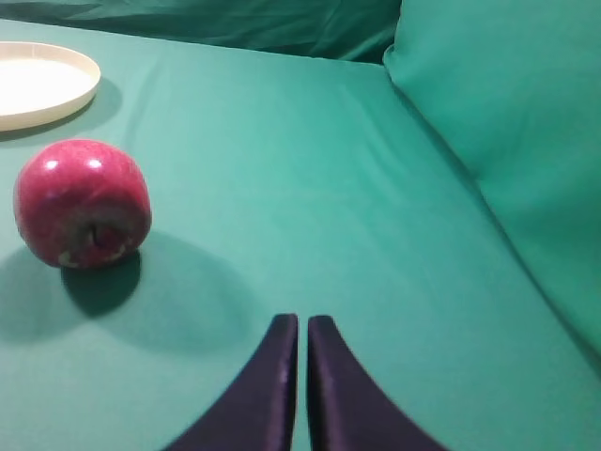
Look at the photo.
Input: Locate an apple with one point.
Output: (83, 203)
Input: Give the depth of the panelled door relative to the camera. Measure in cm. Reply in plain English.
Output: I don't see a panelled door.
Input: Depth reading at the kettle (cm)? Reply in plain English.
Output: No kettle in view, so I can't say.
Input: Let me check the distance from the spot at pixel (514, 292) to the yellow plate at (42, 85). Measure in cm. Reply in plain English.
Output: Measured in 3D, the distance from the spot at pixel (514, 292) to the yellow plate at (42, 85) is 40.0 cm.
